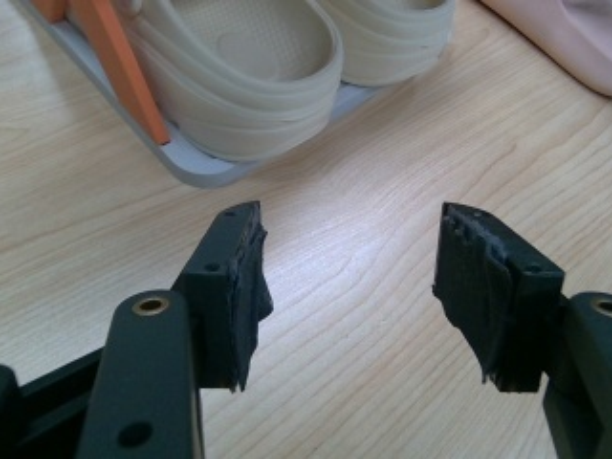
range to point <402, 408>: 0.185 m
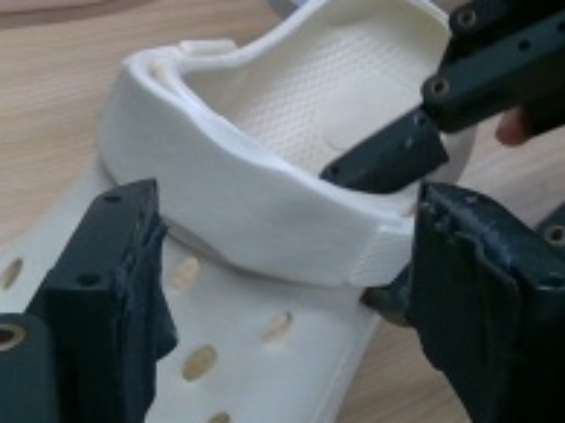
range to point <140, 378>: 0.084 m
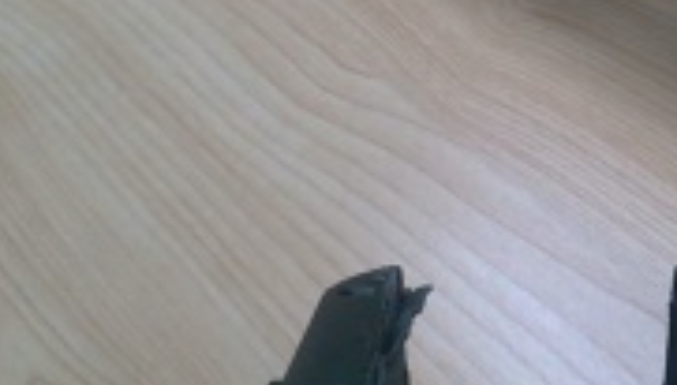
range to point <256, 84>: 0.273 m
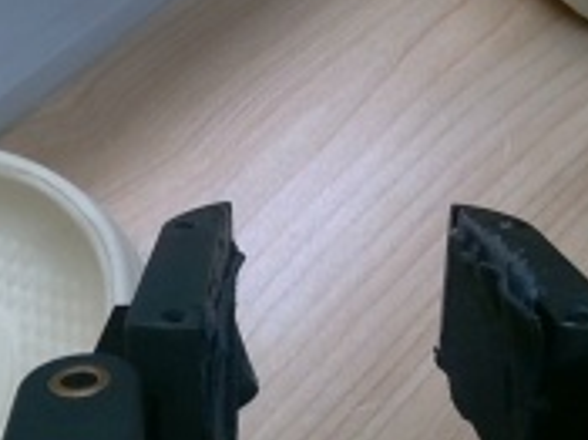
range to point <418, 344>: 0.198 m
